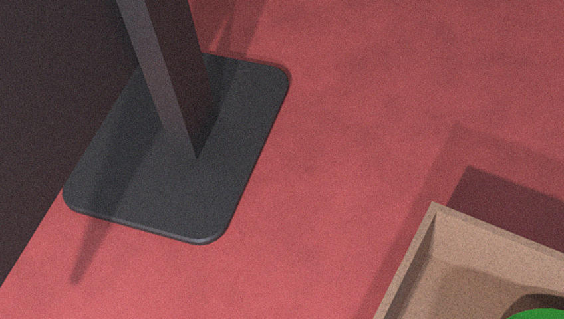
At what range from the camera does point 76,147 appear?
49.1 centimetres

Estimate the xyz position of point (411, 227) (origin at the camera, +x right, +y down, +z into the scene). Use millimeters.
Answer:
(115, 61, 595)

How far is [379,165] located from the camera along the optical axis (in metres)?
0.64

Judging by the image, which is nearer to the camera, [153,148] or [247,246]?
[247,246]

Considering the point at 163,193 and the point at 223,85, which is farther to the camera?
the point at 223,85

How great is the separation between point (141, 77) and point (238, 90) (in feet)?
0.36

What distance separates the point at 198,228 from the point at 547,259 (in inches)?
11.47

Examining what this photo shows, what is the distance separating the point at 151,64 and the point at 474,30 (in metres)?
0.37

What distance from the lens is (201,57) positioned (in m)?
0.60

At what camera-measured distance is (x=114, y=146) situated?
666 millimetres

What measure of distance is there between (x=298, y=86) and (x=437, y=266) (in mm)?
244

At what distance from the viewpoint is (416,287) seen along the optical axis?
1.834 feet

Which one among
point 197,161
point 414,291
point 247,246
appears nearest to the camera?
point 414,291

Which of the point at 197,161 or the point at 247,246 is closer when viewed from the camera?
the point at 247,246

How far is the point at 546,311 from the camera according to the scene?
496 mm

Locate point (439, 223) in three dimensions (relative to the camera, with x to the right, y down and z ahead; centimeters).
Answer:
(12.5, 5.1, 53.0)

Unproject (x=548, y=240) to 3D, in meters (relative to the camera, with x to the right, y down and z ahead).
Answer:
(0.229, 0.070, 0.576)

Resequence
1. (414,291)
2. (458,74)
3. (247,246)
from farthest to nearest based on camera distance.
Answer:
(458,74)
(247,246)
(414,291)

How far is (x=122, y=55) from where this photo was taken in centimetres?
52.5

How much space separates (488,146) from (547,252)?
0.17 meters

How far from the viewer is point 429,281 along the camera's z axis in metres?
0.56

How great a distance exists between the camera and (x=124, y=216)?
24.26 inches

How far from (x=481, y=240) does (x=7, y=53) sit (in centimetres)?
36.1
